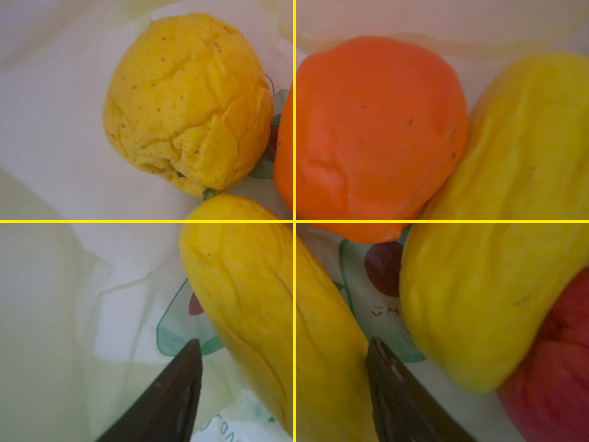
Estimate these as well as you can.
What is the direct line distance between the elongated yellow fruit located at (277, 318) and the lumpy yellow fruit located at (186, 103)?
8.0 centimetres

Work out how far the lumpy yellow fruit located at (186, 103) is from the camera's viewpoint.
8.6 centimetres

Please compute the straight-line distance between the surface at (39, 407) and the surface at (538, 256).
24.8 centimetres

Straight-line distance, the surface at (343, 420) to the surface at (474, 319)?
5.6 centimetres

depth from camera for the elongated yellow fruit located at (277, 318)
9.1 centimetres

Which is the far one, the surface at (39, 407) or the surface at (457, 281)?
The surface at (39, 407)

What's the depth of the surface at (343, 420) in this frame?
9.0 centimetres

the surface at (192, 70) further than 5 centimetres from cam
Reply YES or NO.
YES

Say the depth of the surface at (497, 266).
8.6 centimetres

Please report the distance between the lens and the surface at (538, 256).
8.4 centimetres

